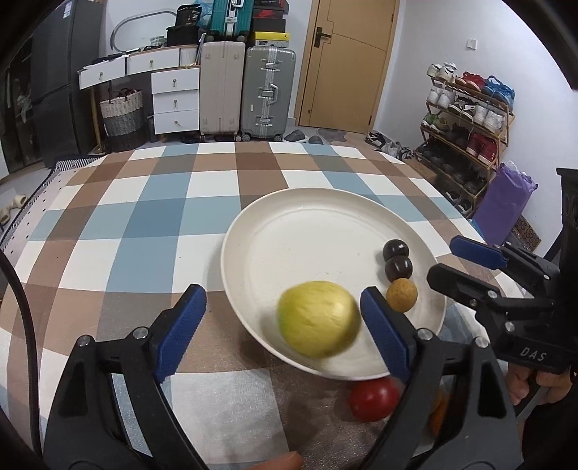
Measured from the camera, the closer of the checked table at (x=145, y=224) and the small tan fruit at (x=402, y=295) is the small tan fruit.
Measured from the camera, the closer of the red fruit at (x=374, y=400) and point (x=116, y=157) is the red fruit at (x=374, y=400).
Measured from the camera, the closer of the white plate at (x=300, y=224) and the yellow-green fruit at (x=318, y=320) is the yellow-green fruit.
Measured from the camera, the closer of point (x=175, y=135) and point (x=100, y=180) is point (x=100, y=180).
Measured from the camera, the closer of point (x=441, y=255) and point (x=215, y=277) is point (x=215, y=277).
Measured from the camera, the closer of point (x=361, y=83) and point (x=459, y=152) is point (x=459, y=152).
The estimated distance from the red fruit at (x=374, y=400) to the small tan fruit at (x=402, y=295) is 10 cm.
